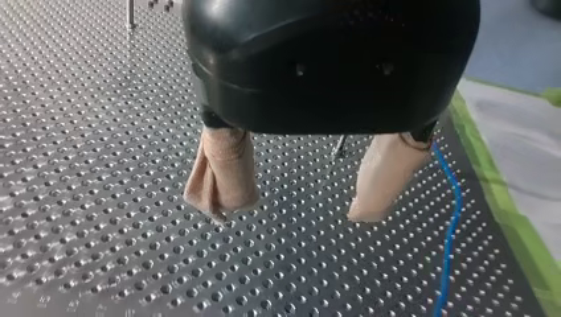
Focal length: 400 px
Please report the distance between the lens and the surface at 69,169. Measure in cm.
=> The photo places the surface at 69,169 at a depth of 39 cm.
What's the spatial distance between the surface at 43,283 and the surface at 193,140 in cm?
=> The real-world distance between the surface at 43,283 and the surface at 193,140 is approximately 22 cm.
Which object has the greater depth, the surface at 69,60 or the surface at 43,283?
=> Given the surface at 69,60 and the surface at 43,283, the farther one from the lens is the surface at 69,60.
The surface at 311,200 — depth in cm?
=> The surface at 311,200 sits 44 cm from the camera.
